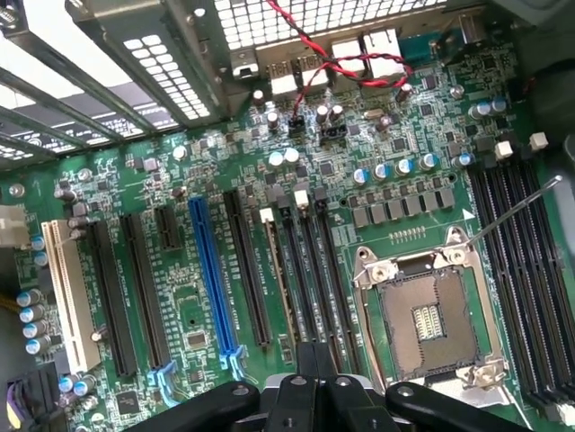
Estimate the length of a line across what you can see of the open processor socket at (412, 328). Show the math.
Actual size ≈ 7.6 cm
Opposite edges: (366, 338), (491, 311)
Apparent size = sqrt((491 - 366)^2 + (338 - 311)^2) = 128 px
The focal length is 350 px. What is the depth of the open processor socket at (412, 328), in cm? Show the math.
Distance from the camera = focal length * actual size / apparent size = 350 * 7.6 / 128 = 20.8 cm
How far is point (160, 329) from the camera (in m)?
0.21
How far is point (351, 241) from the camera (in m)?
0.21
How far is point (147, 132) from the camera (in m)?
0.21
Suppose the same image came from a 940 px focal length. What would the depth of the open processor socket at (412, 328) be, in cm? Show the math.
Distance from the camera = focal length * actual size / apparent size = 940 * 7.6 / 128 = 55.8 cm
